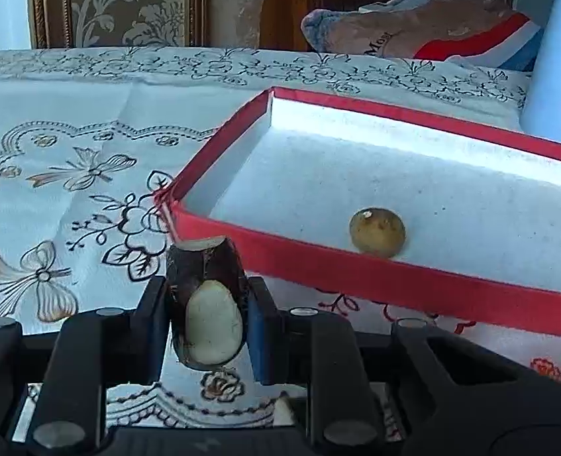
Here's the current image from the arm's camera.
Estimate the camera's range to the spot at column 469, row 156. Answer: 0.382m
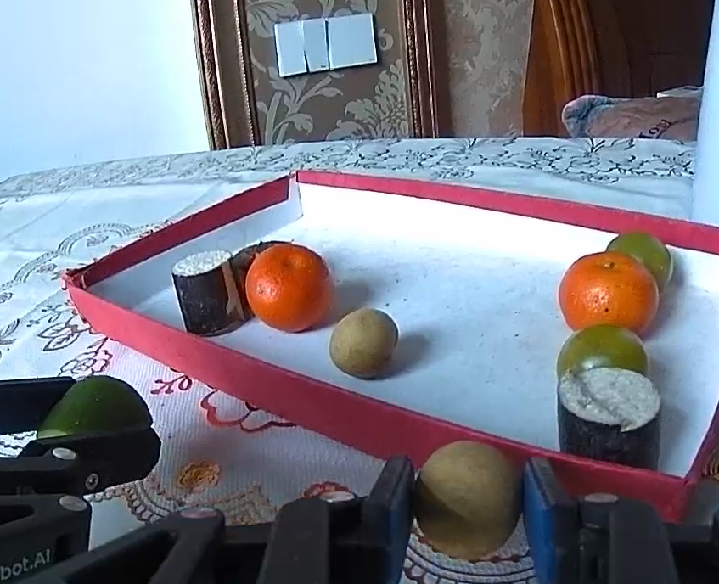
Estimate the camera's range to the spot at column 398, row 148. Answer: 0.638m
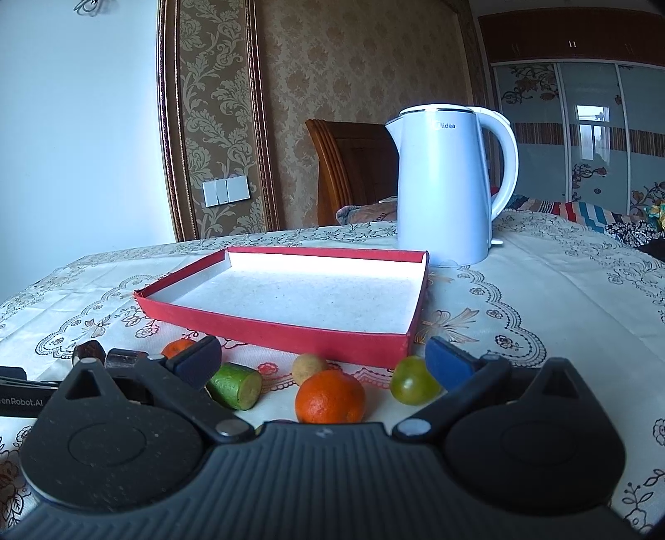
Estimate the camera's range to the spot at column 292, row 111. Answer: 1.239m
